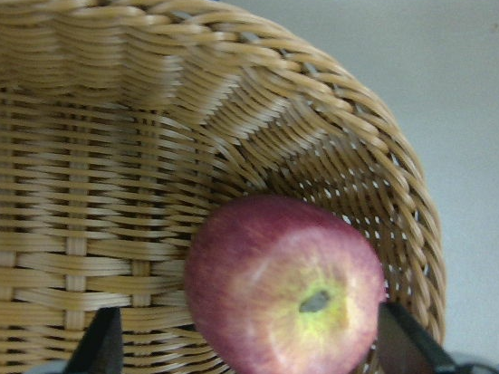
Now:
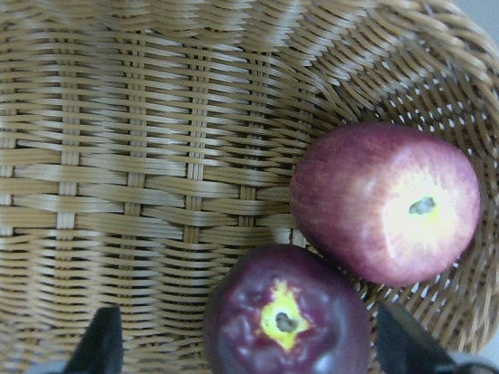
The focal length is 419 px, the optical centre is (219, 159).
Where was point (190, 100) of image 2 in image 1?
[68, 164]
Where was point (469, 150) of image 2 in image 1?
[376, 218]
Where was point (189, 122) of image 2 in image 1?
[67, 190]
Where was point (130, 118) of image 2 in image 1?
out of view
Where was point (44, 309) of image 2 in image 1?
out of view
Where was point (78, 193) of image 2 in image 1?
out of view
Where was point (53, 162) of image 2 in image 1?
out of view
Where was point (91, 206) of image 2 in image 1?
out of view
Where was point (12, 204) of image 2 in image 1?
out of view
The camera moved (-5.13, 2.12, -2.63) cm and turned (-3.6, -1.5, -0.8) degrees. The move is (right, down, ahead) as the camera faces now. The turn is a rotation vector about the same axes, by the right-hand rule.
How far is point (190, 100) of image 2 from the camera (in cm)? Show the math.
Same point in image 1: (68, 164)
Lens distortion: small
Without the rotation = (68, 164) rotated by (3.6, 1.5, 0.8) degrees = (80, 136)
Disparity in x = 80 - 190 = -110 px
Pixels from centre = 80 - 219 = -139 px
Depth = (focal length * move right - pixels from centre * move ahead) / disparity = (419 * (-5.13) - (-139) * (-2.63)) / (-110) = (-2149.47 - 365.57) / (-110) = -2515.04 / (-110) = 22.9 cm
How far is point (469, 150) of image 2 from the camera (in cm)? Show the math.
Same point in image 1: (376, 218)
Lens distortion: small
Without the rotation = (376, 218) rotated by (3.6, 1.5, 0.8) degrees = (387, 194)
Disparity in x = 387 - 469 = -82 px
Pixels from centre = 387 - 219 = 168 px
Depth = (focal length * move right - pixels from centre * move ahead) / disparity = (419 * (-5.13) - 168 * (-2.63)) / (-82) = (-2149.47 - (-441.84)) / (-82) = -1707.63 / (-82) = 20.8 cm
